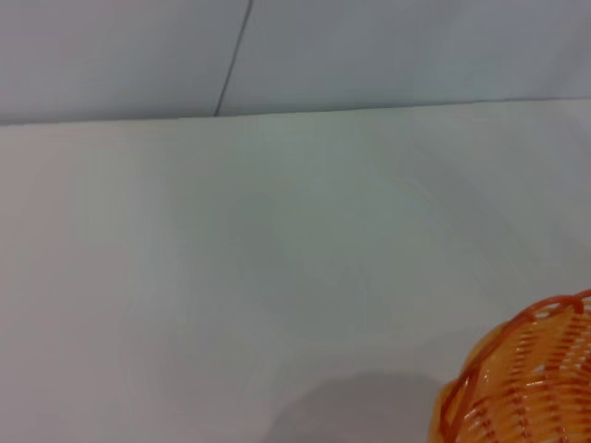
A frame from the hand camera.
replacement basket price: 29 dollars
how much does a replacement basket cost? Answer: 29 dollars
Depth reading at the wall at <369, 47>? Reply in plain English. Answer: It's about 0.481 metres away.
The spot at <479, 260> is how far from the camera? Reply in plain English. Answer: Estimated at 0.456 metres.
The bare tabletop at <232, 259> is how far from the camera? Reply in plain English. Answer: Its depth is about 0.360 metres.
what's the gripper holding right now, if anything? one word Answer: nothing
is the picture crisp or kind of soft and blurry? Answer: a bit soft and blurry
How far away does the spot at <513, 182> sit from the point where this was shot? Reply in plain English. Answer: Looks like 0.564 metres.
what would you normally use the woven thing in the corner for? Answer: holding or carrying things
